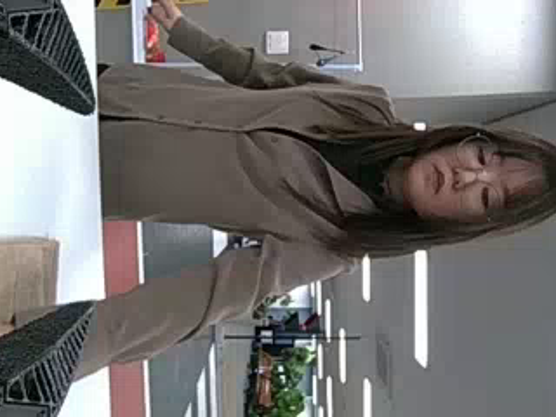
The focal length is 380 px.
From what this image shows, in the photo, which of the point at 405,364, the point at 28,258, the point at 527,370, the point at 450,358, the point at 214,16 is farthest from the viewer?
the point at 405,364

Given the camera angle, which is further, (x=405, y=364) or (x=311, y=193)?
(x=405, y=364)

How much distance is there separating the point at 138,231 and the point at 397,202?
2751 millimetres

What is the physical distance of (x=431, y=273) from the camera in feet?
12.977

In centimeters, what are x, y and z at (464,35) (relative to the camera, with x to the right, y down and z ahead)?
(99.4, -92.9, 209.7)

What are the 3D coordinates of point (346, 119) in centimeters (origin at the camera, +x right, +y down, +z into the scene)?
(12.5, -16.6, 71.0)

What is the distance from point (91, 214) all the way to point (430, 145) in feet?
1.951

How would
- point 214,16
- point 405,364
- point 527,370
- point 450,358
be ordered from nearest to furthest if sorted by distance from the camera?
point 214,16, point 527,370, point 450,358, point 405,364

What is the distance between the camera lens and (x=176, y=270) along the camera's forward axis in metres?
4.235

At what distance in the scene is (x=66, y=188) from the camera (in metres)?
0.552

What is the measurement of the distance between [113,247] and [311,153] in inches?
90.91

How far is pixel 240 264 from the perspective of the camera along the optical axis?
605 millimetres

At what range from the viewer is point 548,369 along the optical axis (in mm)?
2340

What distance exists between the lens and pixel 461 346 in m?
3.373

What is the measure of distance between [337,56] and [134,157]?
164.8 centimetres

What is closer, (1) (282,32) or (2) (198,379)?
(1) (282,32)

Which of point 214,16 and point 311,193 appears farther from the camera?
point 214,16

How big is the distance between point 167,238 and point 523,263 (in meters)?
3.056

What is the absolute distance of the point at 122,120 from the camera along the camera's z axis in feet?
2.369

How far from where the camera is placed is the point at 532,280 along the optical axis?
245.1 centimetres

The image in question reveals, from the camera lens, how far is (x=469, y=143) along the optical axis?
24.77 inches

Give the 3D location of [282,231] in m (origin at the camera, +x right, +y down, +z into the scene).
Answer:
(0.006, 0.041, 0.661)

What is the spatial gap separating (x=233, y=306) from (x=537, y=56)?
2.306 m
